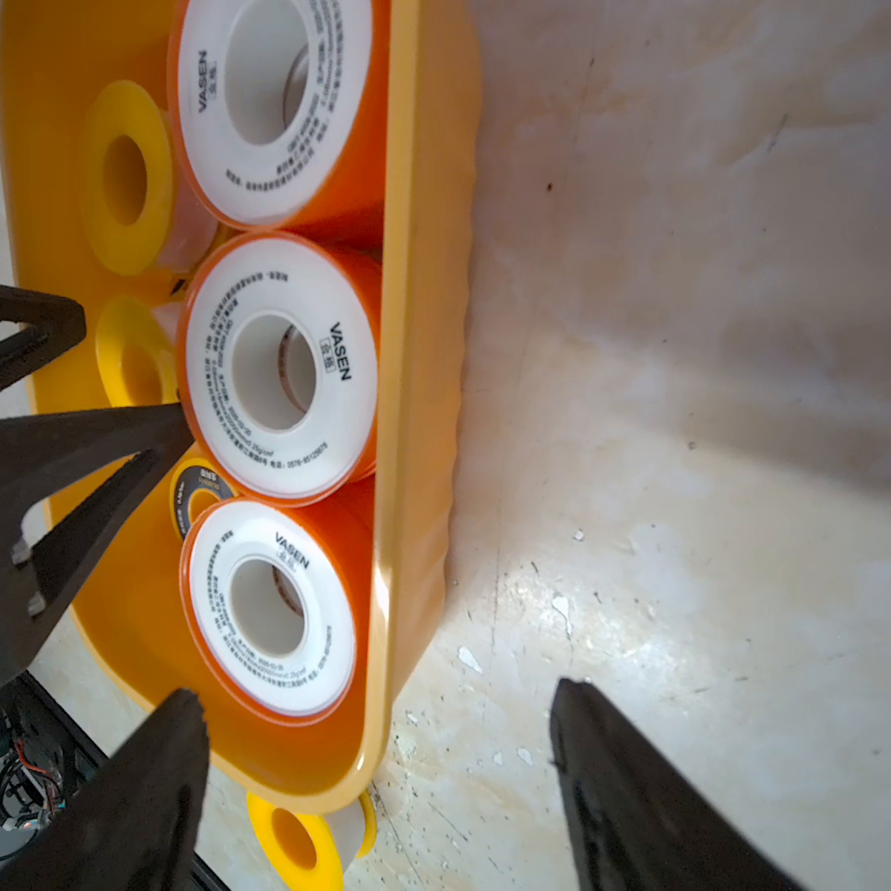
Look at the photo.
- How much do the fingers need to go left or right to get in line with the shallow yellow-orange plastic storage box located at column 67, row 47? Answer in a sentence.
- Seen from the wrist camera, the shallow yellow-orange plastic storage box is offset from the fingertips by 0.111 metres left.
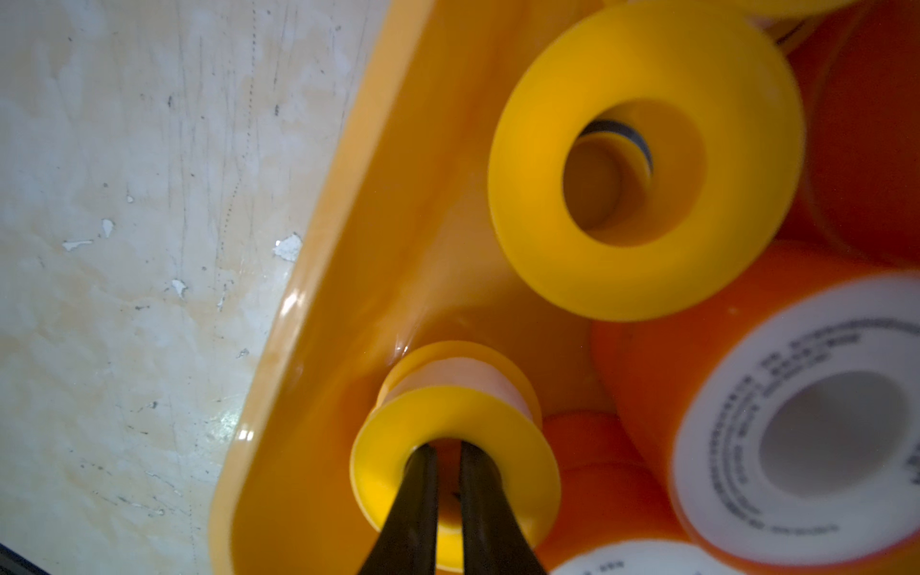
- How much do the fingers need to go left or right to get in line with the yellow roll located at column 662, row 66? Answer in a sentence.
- Seen from the wrist camera, the yellow roll located at column 662, row 66 is offset from the fingertips by 0.041 metres right.
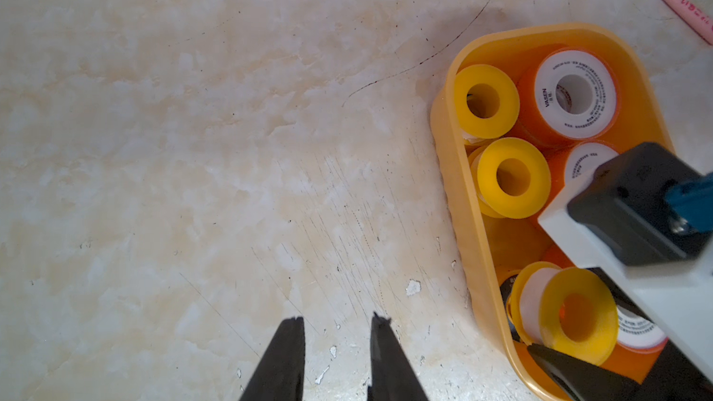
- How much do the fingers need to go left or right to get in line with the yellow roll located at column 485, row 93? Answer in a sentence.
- Seen from the wrist camera, the yellow roll located at column 485, row 93 is offset from the fingertips by 0.128 metres right.
